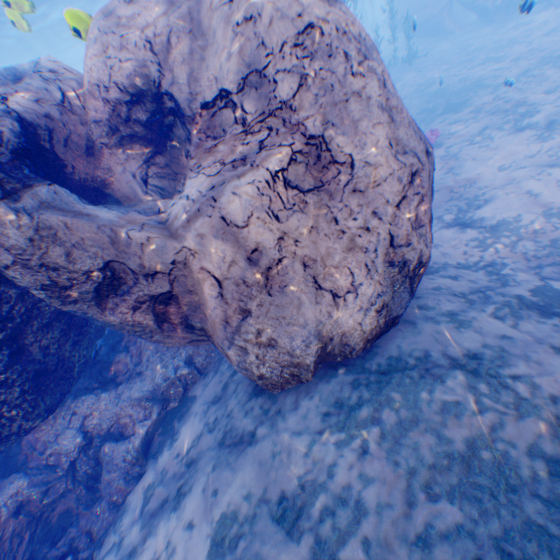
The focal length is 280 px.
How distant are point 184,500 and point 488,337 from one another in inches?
189

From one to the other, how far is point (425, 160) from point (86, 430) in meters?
7.84

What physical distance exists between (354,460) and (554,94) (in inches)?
561

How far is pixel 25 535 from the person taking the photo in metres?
4.94

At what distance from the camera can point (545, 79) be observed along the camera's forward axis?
11.0m

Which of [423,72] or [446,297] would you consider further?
[423,72]

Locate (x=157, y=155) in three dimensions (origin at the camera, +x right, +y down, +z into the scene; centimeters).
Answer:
(-227, -230, 516)

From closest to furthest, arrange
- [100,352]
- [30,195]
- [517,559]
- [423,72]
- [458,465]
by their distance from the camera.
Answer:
[517,559] < [458,465] < [30,195] < [100,352] < [423,72]

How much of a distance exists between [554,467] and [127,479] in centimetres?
650

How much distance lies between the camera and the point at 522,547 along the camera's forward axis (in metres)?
2.27

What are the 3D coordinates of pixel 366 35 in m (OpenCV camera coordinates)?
(1.15, -3.26, 3.73)

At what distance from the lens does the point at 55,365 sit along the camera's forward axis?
4832mm

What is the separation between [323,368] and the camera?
4.05m

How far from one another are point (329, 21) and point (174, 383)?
22.3 feet

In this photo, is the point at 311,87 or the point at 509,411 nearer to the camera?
the point at 509,411

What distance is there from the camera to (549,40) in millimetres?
13508

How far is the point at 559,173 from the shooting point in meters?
7.31

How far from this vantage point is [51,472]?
532cm

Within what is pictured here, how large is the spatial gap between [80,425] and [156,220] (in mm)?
4575

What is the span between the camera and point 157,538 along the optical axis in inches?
149

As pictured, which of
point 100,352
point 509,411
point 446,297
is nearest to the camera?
point 509,411

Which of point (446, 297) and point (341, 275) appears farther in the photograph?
point (446, 297)

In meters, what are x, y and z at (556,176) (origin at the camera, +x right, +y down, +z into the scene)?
(7.20, -2.70, 7.28)
